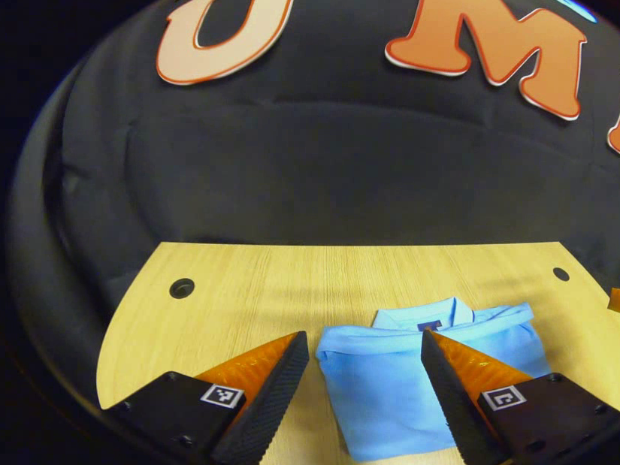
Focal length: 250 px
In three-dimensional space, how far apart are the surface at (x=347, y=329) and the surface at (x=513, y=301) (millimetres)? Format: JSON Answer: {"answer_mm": 329}
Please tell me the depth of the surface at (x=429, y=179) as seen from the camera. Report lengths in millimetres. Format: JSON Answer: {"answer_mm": 350}
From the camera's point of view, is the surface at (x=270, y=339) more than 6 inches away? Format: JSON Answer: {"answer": true}
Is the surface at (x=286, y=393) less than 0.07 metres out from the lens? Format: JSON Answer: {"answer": false}
